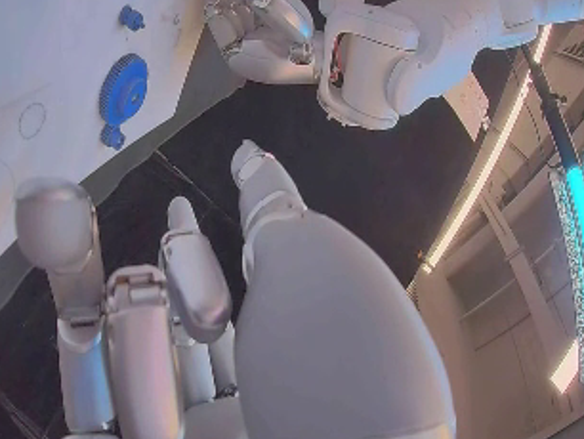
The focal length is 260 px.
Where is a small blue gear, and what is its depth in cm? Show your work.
Location: (125, 90)
Opposite edges: (108, 122), (141, 57)
Apparent size = sqrt((141 - 108)^2 + (122 - 57)^2) = 73 px
True size ≈ 5.8 cm
Depth = focal length * true size / apparent size = 260 * 5.8 / 73 = 20.7 cm
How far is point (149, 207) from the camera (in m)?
0.85
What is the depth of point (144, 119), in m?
0.30
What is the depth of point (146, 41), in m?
0.21
